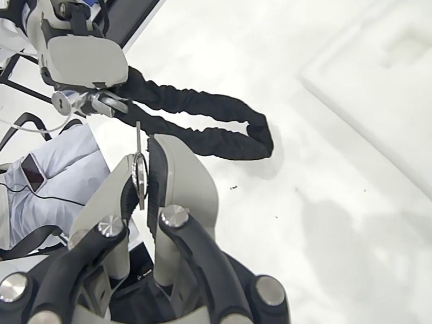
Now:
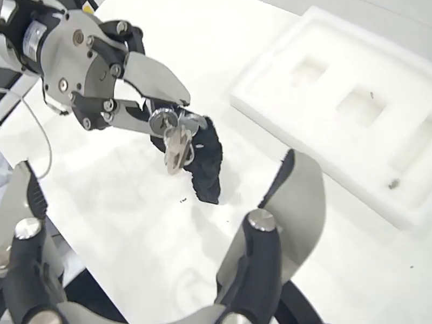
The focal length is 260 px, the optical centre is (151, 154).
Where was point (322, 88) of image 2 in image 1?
[423, 70]
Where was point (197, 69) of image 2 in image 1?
[271, 45]
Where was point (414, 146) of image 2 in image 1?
out of view
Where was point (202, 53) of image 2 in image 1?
[279, 26]
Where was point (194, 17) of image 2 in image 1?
out of view
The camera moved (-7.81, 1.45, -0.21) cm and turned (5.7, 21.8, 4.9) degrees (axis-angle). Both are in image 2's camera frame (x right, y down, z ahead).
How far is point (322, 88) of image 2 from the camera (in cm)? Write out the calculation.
In image 1: (423, 70)
Lens distortion: too large to triangulate
Depth by eye ~ 38.4 cm
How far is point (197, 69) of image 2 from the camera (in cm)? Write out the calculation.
In image 1: (271, 45)
Lens distortion: too large to triangulate
Depth by eye ~ 50.6 cm
